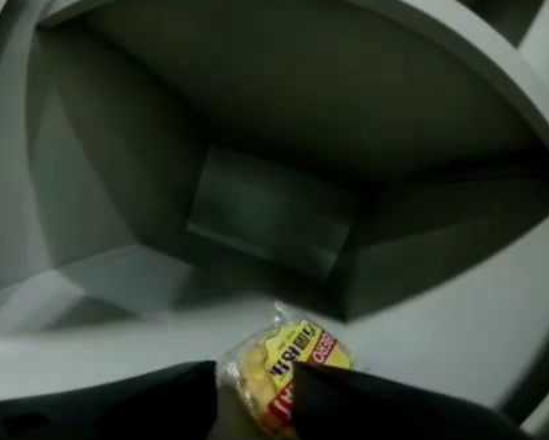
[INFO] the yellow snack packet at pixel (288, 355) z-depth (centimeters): 10.4
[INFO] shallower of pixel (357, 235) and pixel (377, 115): pixel (377, 115)
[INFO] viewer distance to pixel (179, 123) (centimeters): 27.2
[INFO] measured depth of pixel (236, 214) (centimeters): 41.3
